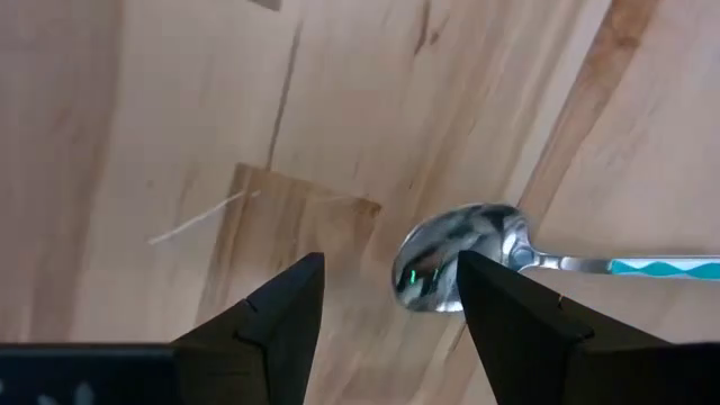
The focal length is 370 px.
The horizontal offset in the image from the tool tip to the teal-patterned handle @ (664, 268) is 10 centimeters to the right.
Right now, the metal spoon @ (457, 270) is 2 centimeters from the gripper tips.
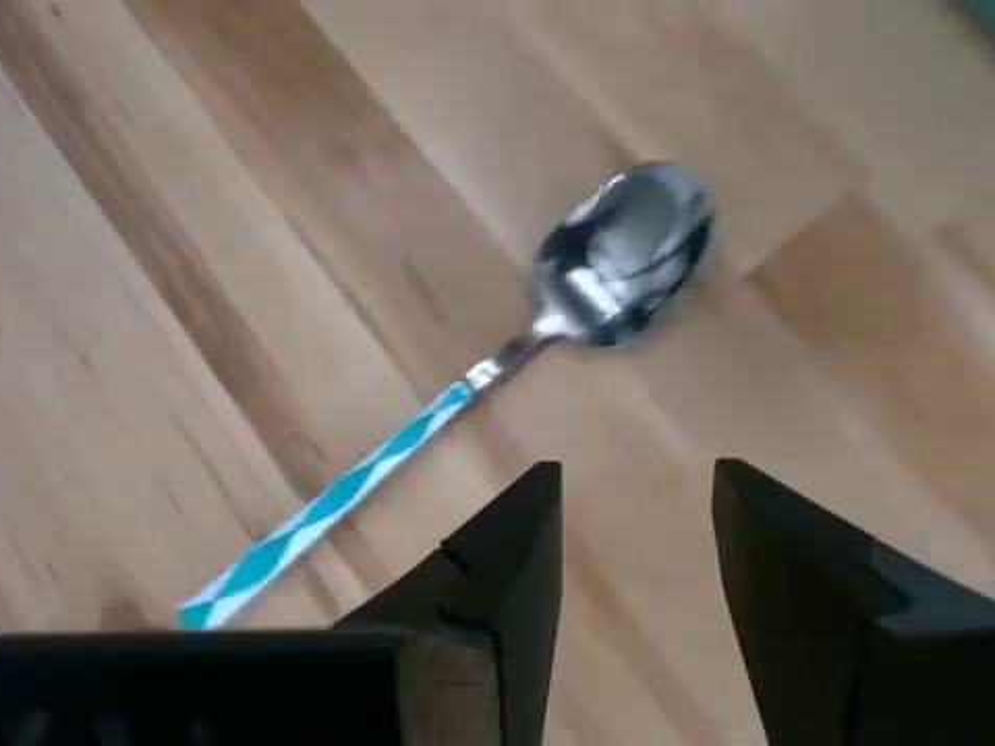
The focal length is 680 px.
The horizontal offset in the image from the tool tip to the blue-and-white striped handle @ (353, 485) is 7 centimeters to the left.
